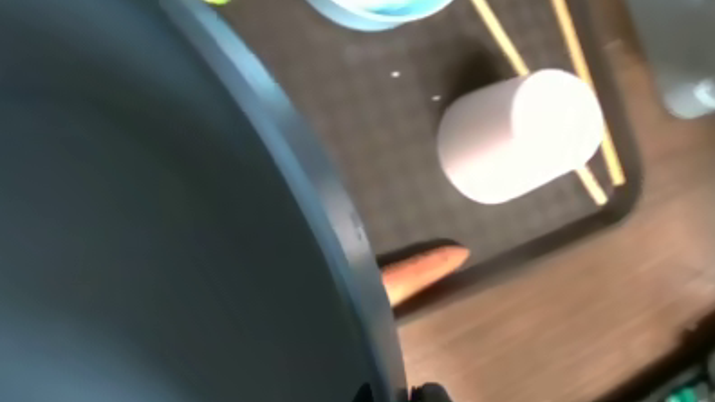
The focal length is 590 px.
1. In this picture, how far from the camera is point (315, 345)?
0.111 m
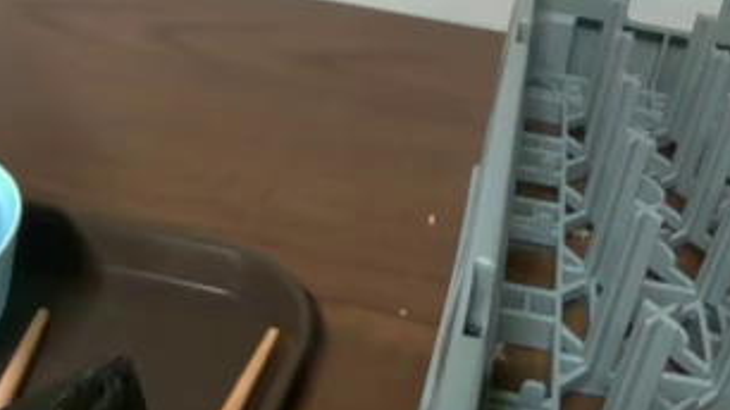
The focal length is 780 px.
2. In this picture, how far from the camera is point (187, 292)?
0.345 m
